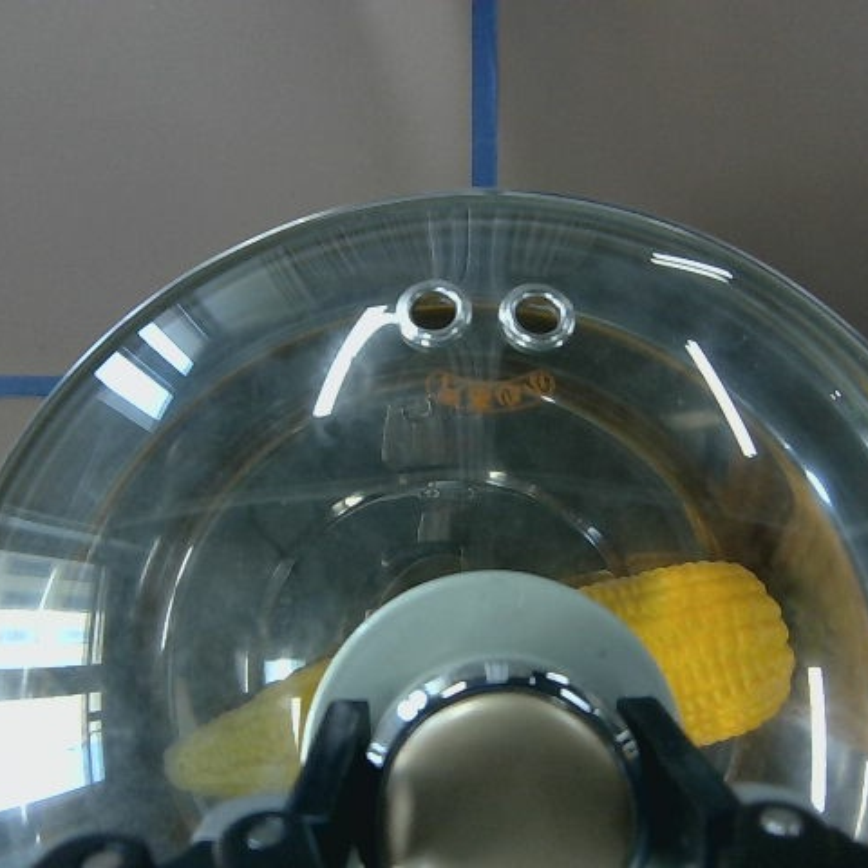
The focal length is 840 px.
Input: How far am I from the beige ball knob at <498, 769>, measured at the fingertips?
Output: 1.3 in.
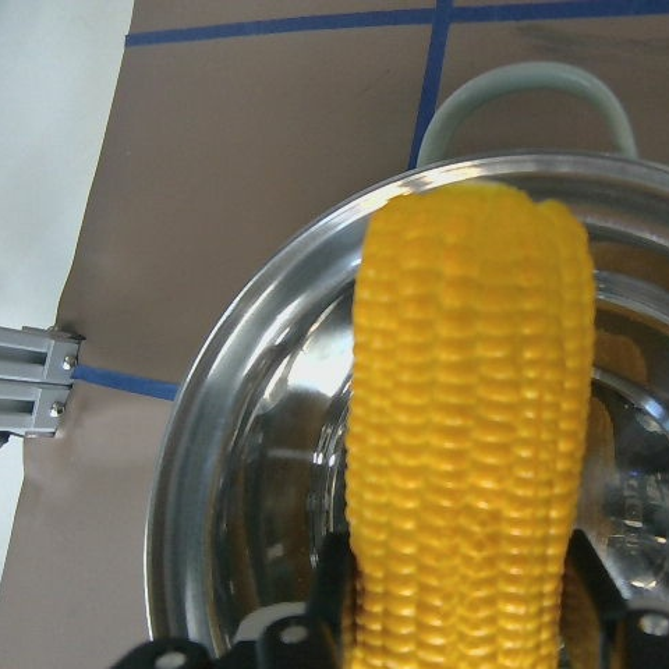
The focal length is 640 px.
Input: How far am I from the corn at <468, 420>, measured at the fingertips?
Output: 2.0 in.
